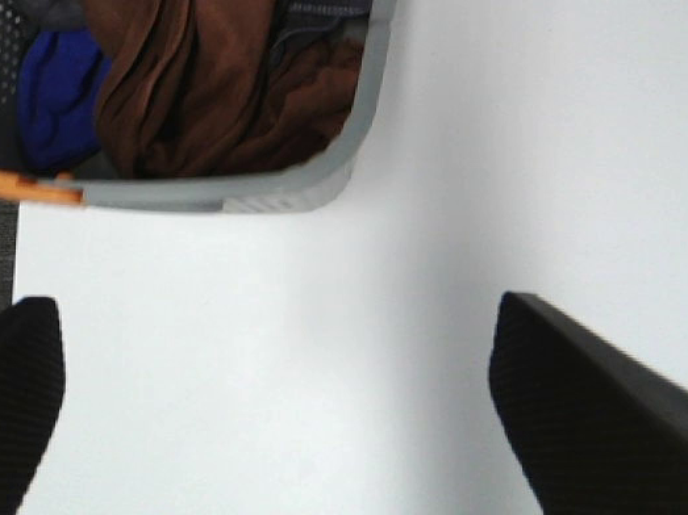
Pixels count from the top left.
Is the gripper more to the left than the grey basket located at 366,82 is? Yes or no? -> yes
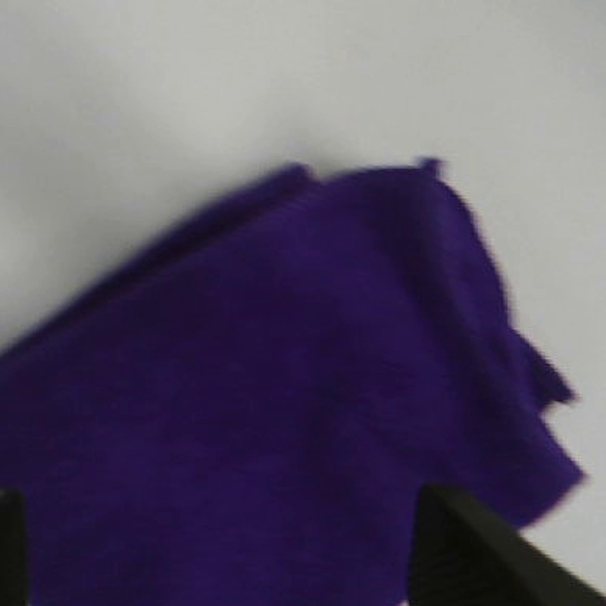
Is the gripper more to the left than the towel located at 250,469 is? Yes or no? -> yes
